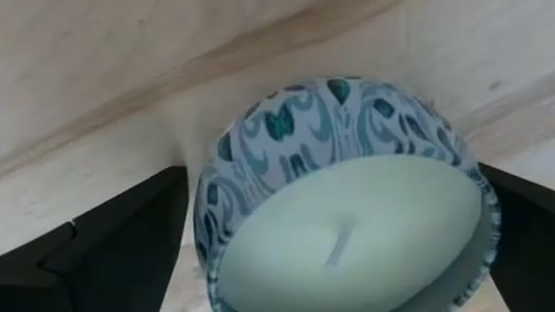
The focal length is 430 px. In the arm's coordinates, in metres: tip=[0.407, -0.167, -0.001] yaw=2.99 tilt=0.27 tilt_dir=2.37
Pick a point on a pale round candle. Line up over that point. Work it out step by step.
Pale round candle: pixel (359, 232)
Spot straight below the gripper: (318, 178)
Gap right in the picture ≈ 0.004 m
Gap up in the picture ≈ -0.002 m
Picture right, in the arm's axes = (cos(yaw), sin(yaw)) = (cos(2.99), sin(2.99)) = (-0.989, 0.151)
Picture up, in the arm's axes = (-sin(yaw), cos(yaw)) = (-0.151, -0.989)
Move = gap right × picture right + gap up × picture up = 0.004 × (-0.989, 0.151) + (-0.002) × (-0.151, -0.989) = (-0.004, 0.003) m
New position = tip + move = (0.407, -0.167) + (-0.004, 0.003) = (0.403, -0.164) m
Length of the move = √((-0.004)² + 0.003²) = 0.005 m
Lined up already (within 0.02 m)? 0.005 < 0.02, so yes
